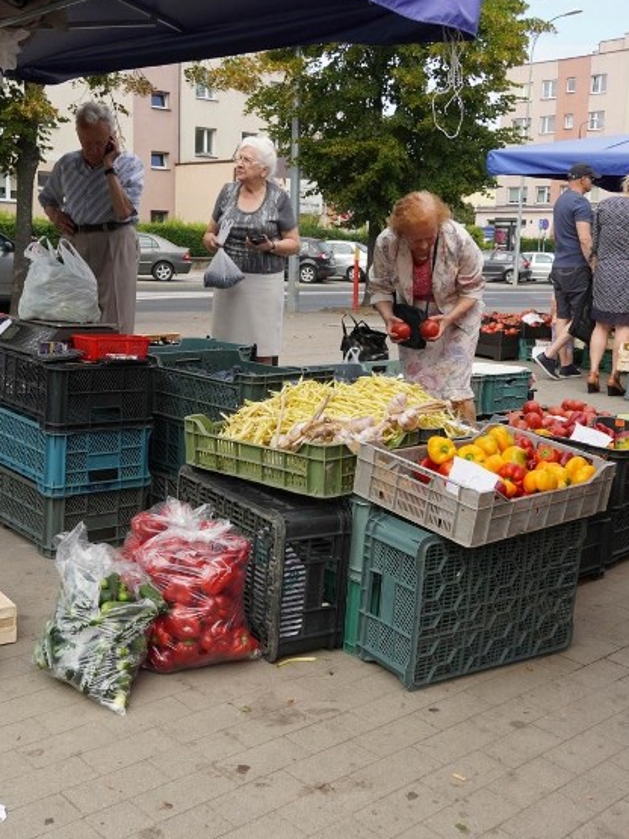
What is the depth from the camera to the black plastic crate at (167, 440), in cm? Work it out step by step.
Opposite edges: (167, 415), (166, 473)
Actual span across the view ≈ 31.5 cm
Span in pixels = √((167 − 166)² + (473 − 415)²) = 58 px
Focal length ≈ 960 px
Distance from the camera = focal length × actual span / span in pixels = 960 × 31.5 / 58 = 521.4 cm
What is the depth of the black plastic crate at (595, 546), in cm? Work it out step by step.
Opposite edges: (599, 513), (593, 580)
Actual span across the view ≈ 34.4 cm
Span in pixels = √((599 − 593)² + (580 − 513)²) = 67 px
Distance from the camera = focal length × actual span / span in pixels = 960 × 34.4 / 67 = 492.9 cm
